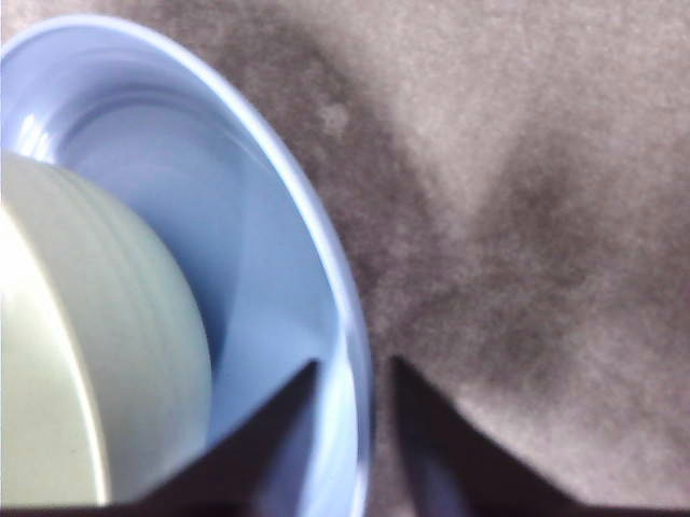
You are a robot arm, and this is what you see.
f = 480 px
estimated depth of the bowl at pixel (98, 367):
101 mm
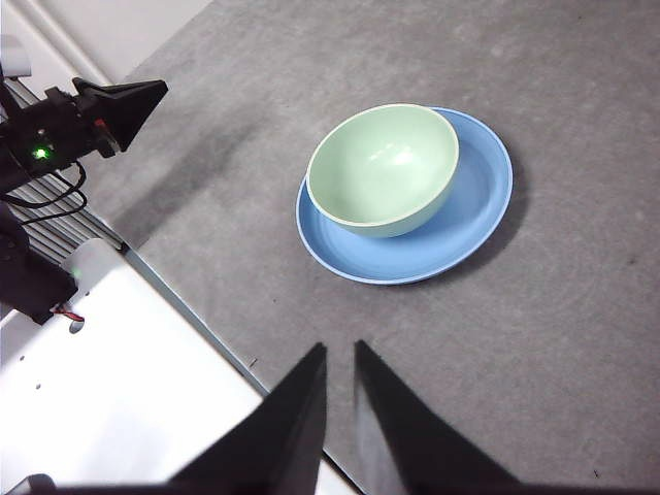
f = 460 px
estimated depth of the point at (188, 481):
67 mm
